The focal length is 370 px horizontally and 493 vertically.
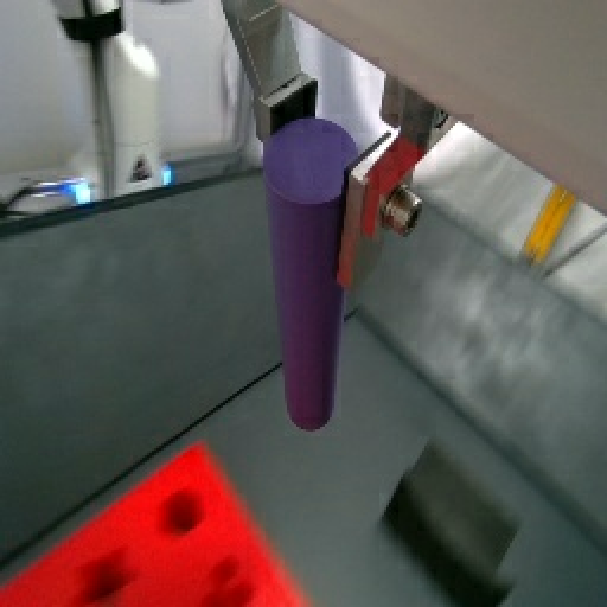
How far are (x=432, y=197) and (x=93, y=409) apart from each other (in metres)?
0.639

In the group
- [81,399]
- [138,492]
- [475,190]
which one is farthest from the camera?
[475,190]

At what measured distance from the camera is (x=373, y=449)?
496 millimetres

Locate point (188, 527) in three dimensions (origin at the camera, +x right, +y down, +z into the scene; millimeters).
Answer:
(-104, 160, 356)

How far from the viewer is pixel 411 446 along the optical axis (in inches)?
20.23

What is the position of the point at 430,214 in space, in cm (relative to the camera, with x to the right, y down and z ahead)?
(24.0, -12.3, 66.4)

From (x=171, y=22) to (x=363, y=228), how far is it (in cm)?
98.1

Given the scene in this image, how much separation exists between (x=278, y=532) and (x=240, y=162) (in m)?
0.833

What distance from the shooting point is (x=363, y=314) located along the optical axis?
0.665 m

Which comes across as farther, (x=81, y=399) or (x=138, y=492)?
(x=81, y=399)

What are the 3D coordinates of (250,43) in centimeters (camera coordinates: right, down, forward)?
(-1.4, -6.2, 11.5)

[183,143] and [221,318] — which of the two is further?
[183,143]

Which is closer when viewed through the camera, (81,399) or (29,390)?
(29,390)

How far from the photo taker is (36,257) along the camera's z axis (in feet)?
1.181

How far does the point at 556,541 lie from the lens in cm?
46.9

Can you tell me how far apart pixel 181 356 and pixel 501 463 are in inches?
18.10

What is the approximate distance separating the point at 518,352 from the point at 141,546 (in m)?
0.544

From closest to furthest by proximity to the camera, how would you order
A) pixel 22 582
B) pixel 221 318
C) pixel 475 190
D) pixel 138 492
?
pixel 22 582 → pixel 138 492 → pixel 221 318 → pixel 475 190

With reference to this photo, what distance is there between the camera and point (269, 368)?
1.750ft

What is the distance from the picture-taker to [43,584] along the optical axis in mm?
282

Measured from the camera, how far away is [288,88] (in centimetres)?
12.9

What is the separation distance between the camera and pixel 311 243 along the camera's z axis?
0.125m

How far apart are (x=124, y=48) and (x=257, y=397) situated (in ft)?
1.329
